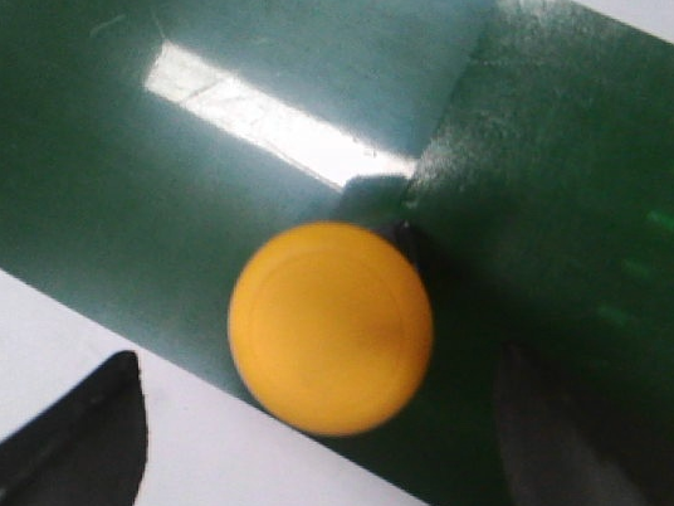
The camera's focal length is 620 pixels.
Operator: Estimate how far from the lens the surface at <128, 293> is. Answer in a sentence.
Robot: Looking through the camera, the surface at <128, 293> is about 0.198 meters away.
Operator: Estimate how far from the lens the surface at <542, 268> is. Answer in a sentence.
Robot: Looking through the camera, the surface at <542, 268> is about 0.182 meters away.
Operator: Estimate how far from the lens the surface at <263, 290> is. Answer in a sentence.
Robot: Looking through the camera, the surface at <263, 290> is about 0.114 meters away.
